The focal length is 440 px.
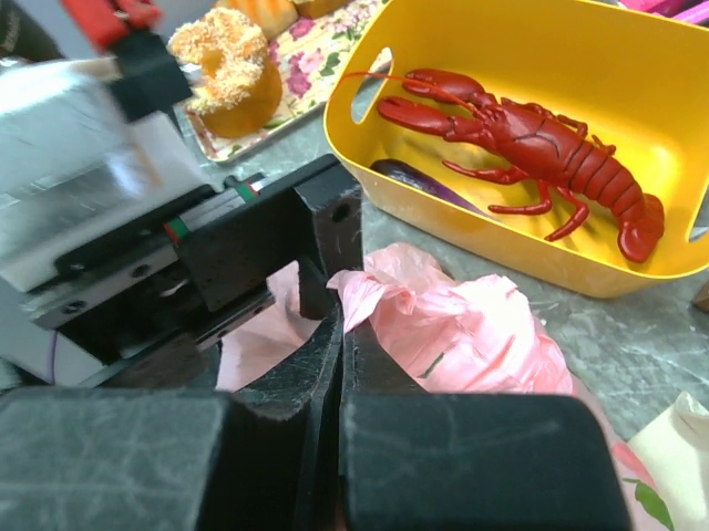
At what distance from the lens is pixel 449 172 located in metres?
0.450

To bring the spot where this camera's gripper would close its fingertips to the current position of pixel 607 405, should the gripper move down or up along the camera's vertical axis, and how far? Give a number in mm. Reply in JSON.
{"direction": "down", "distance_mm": 102}

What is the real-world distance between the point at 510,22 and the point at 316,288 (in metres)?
0.350

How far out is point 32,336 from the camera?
48.5 cm

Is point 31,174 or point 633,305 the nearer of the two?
point 31,174

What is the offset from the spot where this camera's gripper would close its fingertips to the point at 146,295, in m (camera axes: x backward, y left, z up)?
(-0.007, 0.072, 0.007)

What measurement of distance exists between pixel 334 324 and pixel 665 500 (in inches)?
12.71

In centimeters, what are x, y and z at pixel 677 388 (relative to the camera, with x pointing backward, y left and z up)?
(-35.8, -26.2, -10.5)

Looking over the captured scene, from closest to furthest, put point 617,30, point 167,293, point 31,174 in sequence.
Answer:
point 31,174, point 167,293, point 617,30

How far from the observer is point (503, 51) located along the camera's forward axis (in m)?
0.421

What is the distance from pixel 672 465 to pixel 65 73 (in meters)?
0.417

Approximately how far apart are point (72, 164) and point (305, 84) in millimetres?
487

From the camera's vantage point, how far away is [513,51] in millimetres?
416

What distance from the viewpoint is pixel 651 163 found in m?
0.410

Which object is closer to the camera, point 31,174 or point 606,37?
point 31,174

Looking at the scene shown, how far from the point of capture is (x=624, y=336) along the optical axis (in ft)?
1.238

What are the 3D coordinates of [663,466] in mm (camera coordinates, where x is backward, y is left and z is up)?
(-324, -226, -153)

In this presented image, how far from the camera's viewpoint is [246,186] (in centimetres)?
13.8

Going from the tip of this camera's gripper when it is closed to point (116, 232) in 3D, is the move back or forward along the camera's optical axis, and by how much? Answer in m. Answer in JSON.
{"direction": "back", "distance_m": 0.027}

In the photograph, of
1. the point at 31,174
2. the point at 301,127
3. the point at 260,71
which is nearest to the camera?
the point at 31,174

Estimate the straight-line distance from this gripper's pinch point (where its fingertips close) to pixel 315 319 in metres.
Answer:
0.050

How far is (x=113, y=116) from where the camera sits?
3.07 inches

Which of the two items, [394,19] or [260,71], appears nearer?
[394,19]

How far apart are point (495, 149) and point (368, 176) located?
4.89 inches

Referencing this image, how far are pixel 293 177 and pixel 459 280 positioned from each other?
0.303 m

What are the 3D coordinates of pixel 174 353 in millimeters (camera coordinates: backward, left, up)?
(-168, 73, -35)

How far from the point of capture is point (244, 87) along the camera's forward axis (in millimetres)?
451
